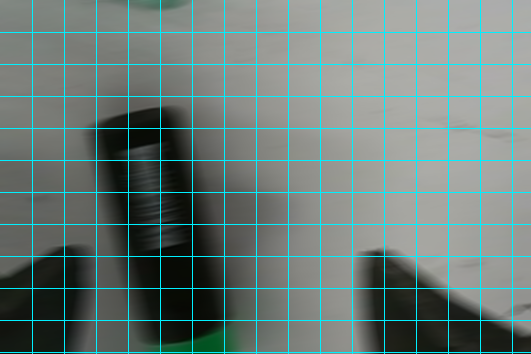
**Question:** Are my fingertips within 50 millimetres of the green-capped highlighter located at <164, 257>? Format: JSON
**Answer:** {"result": true}

